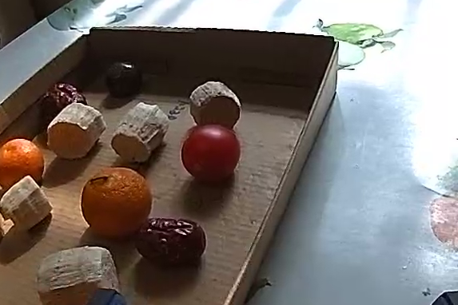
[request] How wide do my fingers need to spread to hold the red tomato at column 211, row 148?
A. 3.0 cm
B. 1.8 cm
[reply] A
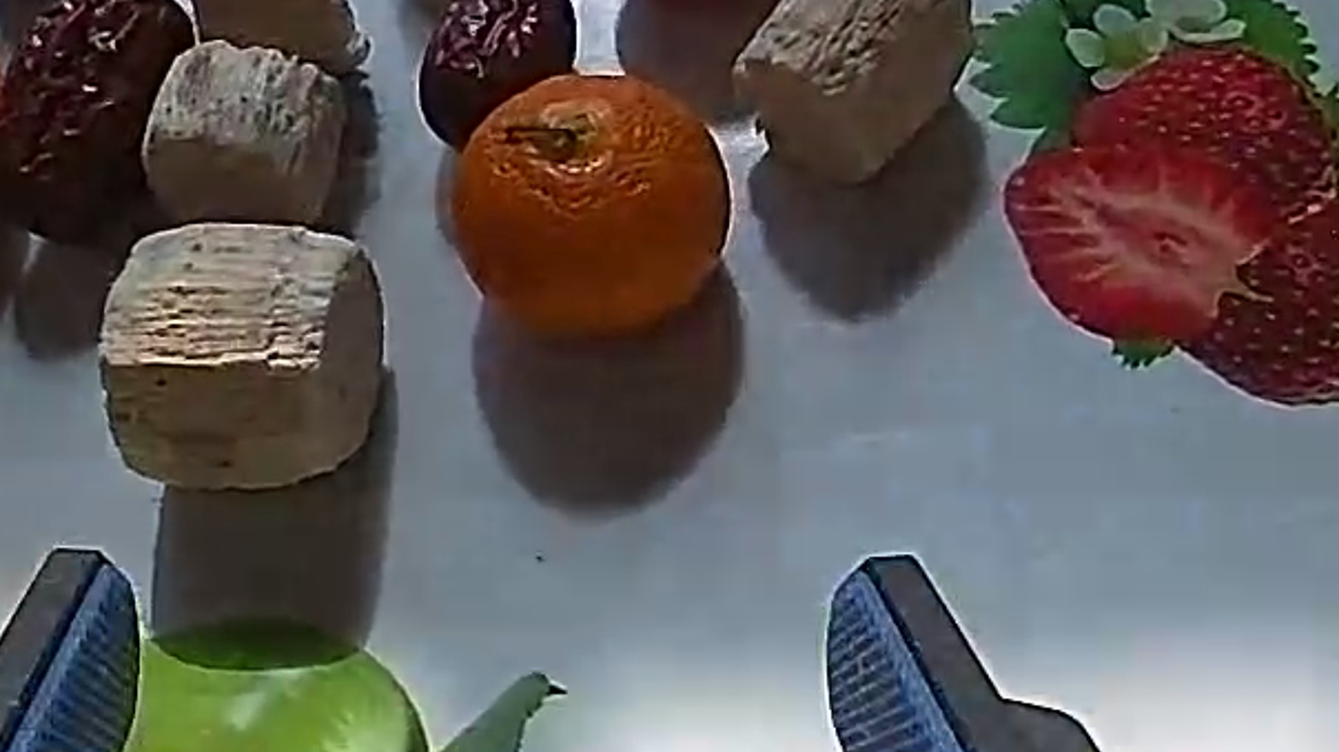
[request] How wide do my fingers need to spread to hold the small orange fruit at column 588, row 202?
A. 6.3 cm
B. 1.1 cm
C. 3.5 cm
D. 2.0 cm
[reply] C
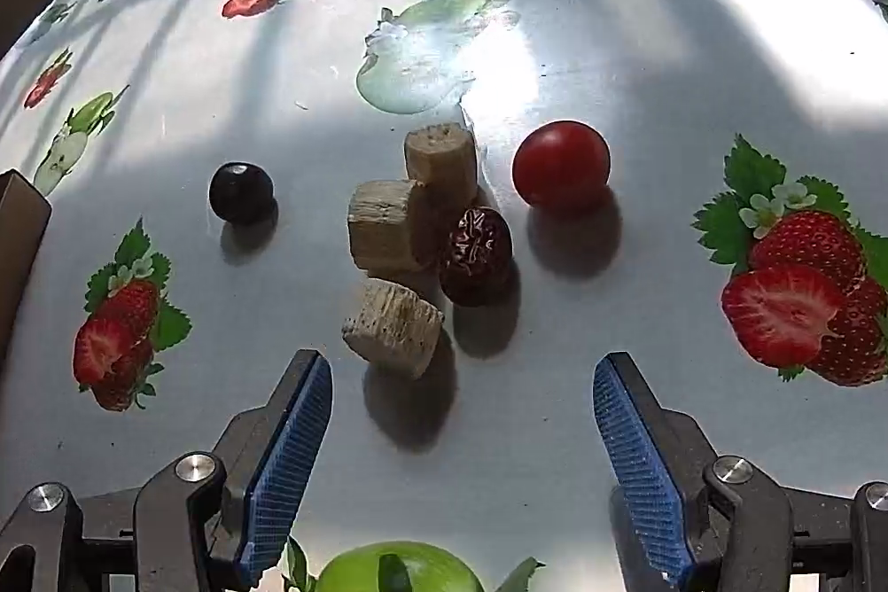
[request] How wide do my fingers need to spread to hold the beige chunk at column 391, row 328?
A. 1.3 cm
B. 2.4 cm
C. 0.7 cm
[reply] B
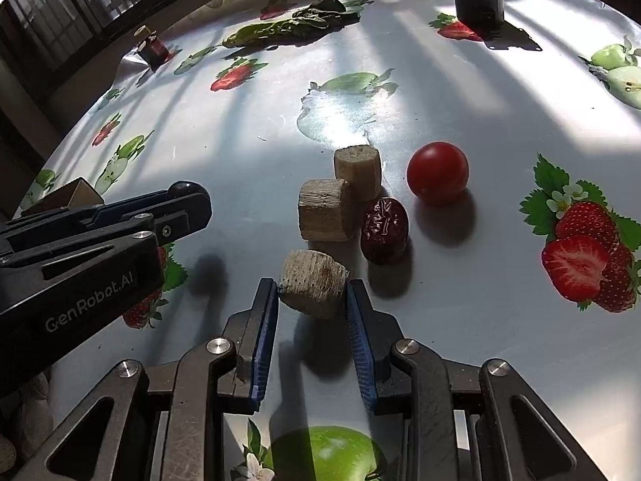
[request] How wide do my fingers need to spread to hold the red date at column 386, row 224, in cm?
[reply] 2.1 cm
